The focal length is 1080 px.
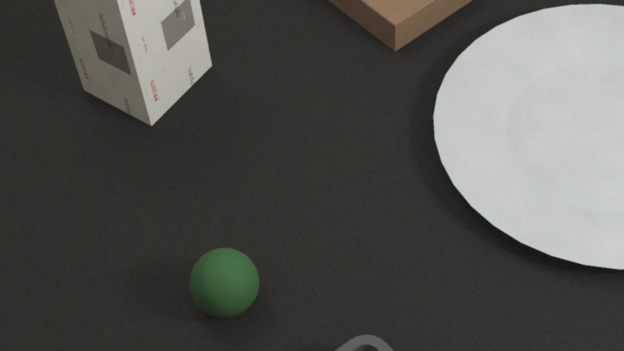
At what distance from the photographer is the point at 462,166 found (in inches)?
28.35

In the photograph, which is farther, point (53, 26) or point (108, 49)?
point (53, 26)

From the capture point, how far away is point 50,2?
868 mm

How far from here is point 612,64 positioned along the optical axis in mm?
782

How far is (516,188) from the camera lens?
28.04 inches

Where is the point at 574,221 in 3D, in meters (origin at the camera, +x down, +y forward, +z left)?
(0.029, 0.693, -0.169)

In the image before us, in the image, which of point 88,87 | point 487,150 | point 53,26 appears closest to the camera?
point 487,150

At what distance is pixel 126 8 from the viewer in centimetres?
69.3

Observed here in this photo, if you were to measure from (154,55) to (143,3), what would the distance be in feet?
0.152

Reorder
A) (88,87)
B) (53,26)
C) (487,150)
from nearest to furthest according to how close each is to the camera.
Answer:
(487,150) → (88,87) → (53,26)

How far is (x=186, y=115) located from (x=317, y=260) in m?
0.161

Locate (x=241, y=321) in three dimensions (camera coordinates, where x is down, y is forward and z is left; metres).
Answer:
(0.091, 0.673, 0.044)

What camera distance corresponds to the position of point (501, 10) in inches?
32.67

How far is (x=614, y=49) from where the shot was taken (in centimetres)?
78.6

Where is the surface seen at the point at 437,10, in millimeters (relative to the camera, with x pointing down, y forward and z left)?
(-124, 813, -94)

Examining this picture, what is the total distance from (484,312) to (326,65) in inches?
9.33

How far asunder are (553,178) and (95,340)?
1.040 ft

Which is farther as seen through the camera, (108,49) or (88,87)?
(88,87)

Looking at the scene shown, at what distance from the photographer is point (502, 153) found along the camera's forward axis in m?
0.735

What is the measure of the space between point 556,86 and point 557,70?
0.050 feet

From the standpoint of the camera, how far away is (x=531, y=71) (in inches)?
30.70

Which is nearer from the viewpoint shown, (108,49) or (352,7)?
(108,49)

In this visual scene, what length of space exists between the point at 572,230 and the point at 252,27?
30.0 cm
